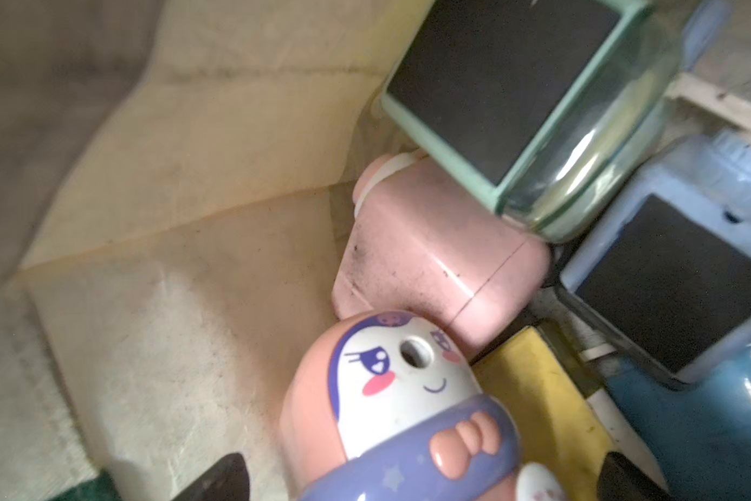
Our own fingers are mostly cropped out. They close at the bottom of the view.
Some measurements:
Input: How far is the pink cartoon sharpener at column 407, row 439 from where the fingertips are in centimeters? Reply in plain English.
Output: Approximately 2.2 cm.
